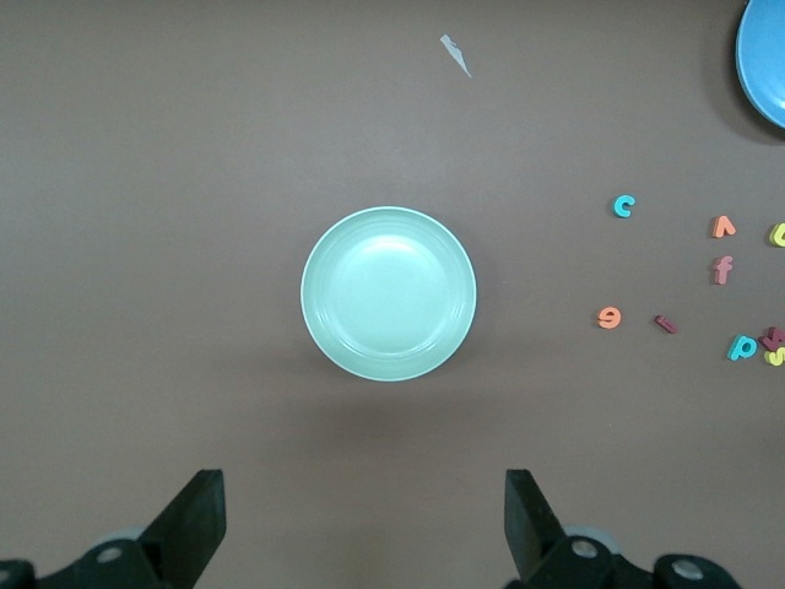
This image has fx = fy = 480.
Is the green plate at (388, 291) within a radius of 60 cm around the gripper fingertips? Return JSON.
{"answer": true}
